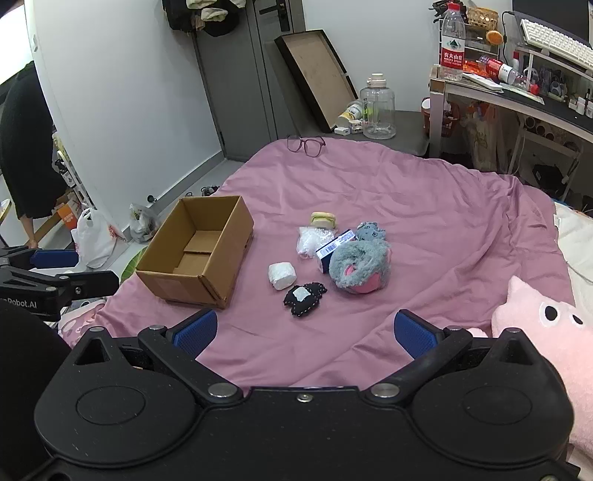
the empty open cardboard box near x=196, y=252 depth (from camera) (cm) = 56.4
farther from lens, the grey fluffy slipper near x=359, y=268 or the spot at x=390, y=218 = spot at x=390, y=218
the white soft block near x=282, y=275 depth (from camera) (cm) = 45.8
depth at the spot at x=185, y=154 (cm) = 160.9
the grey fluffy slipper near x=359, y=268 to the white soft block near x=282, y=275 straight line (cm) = 13.2
